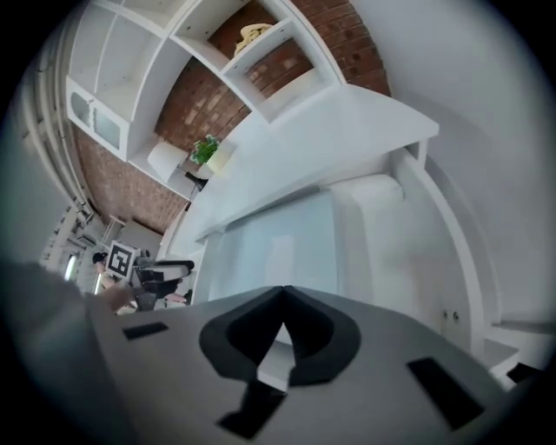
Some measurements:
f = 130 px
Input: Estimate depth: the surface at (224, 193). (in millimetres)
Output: Looks like 382 millimetres.
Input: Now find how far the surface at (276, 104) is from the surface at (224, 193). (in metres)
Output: The distance is about 0.472 metres.
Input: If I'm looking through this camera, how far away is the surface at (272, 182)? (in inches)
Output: Maybe 9.0 inches.
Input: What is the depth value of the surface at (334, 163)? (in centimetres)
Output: Depth: 15.7 centimetres.
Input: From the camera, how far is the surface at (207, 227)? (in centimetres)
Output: I'd estimate 34.9 centimetres.
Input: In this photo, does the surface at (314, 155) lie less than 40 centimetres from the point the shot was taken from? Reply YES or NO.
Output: YES.
